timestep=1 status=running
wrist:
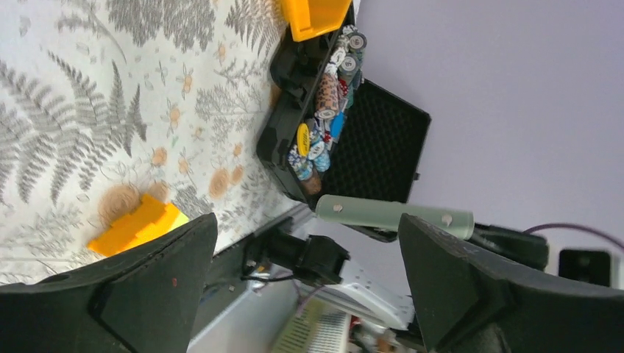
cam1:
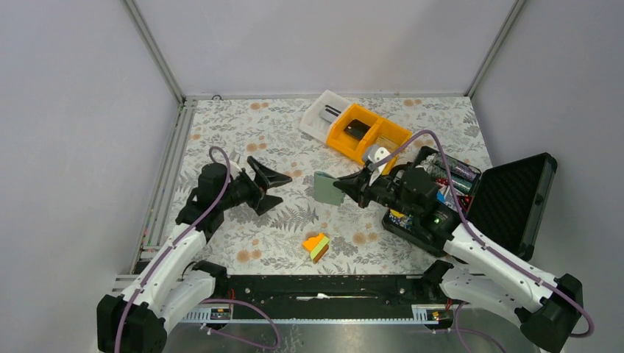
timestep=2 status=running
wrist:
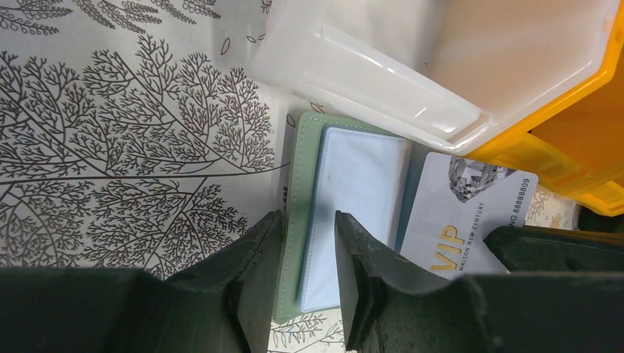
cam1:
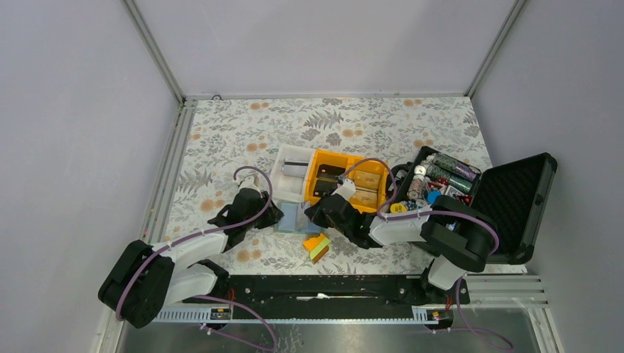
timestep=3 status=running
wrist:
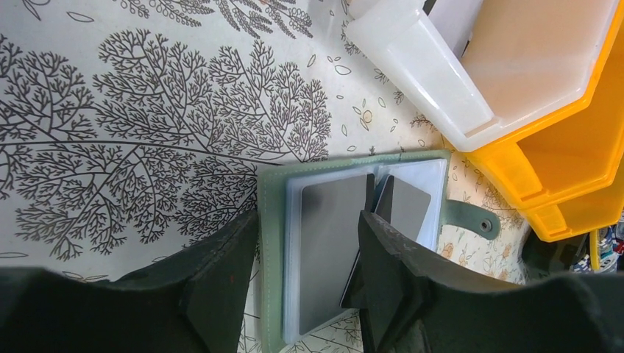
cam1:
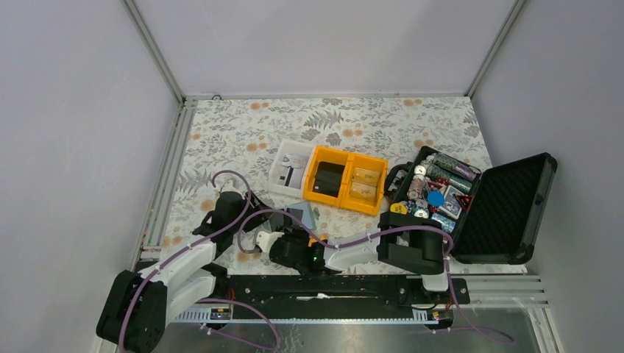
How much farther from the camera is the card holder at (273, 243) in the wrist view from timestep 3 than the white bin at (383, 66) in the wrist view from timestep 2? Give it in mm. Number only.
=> 43
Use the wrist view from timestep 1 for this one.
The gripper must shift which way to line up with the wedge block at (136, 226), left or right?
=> left
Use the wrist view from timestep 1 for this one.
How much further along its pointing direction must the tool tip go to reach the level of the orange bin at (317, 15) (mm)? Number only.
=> 386
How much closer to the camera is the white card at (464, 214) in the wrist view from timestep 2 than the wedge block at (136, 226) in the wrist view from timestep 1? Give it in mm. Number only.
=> 107
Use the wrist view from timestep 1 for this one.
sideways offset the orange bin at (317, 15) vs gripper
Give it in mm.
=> right: 7
